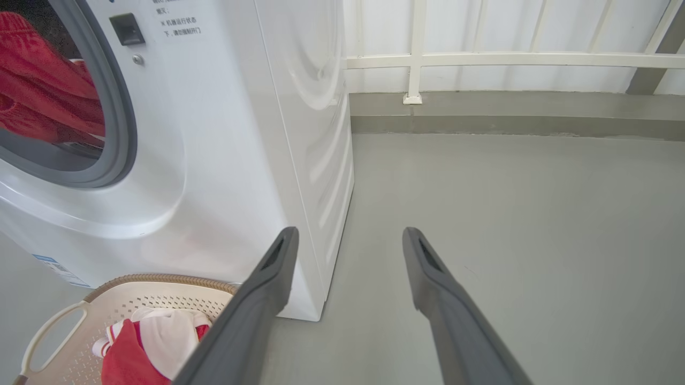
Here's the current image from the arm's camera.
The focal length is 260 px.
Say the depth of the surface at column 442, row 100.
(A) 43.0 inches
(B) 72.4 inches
A
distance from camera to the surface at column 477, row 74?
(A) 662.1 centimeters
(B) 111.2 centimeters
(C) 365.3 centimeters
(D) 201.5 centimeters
B
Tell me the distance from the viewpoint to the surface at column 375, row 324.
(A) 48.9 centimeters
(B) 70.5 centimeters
A
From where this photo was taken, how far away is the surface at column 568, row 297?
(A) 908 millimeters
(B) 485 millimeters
B
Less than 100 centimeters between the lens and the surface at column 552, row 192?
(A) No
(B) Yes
B
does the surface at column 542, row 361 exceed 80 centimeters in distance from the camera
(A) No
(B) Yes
A
